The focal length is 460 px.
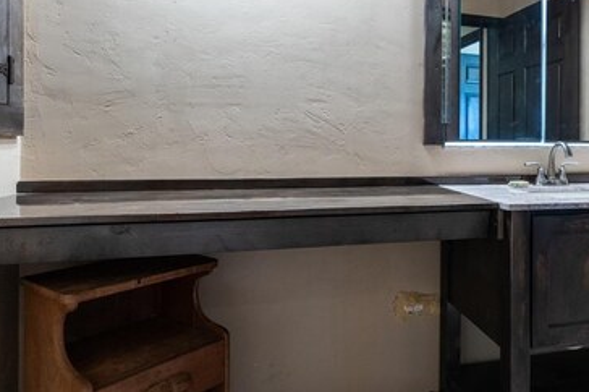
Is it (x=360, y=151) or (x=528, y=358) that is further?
(x=360, y=151)

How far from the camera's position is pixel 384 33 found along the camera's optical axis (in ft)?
5.62

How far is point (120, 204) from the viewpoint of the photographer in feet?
4.59

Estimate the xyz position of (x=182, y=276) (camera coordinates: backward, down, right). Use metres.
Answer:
(-1.51, 0.23, -0.32)

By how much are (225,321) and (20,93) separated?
3.35ft

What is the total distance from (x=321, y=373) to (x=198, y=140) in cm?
100

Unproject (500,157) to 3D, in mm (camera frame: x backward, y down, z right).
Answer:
(-1806, -157, 874)

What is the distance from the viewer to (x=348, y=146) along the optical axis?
1752 mm

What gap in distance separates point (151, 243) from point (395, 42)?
113 centimetres

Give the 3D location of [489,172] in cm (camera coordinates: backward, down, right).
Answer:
(-181, -9, 82)

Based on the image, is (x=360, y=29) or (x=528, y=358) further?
(x=360, y=29)

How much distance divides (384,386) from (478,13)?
1566mm

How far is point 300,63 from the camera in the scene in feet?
5.60

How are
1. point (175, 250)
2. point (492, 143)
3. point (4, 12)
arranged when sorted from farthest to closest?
point (492, 143) > point (4, 12) > point (175, 250)

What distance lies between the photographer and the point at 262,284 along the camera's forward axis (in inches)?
71.2

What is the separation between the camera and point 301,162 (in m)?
1.75

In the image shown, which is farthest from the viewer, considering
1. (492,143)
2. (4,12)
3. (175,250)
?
(492,143)

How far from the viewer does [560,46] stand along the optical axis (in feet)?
5.83

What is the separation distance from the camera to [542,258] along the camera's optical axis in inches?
49.2

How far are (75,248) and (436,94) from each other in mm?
1294

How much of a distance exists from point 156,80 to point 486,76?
128 centimetres

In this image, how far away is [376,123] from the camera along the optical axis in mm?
1752

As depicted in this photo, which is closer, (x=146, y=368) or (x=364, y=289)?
(x=146, y=368)
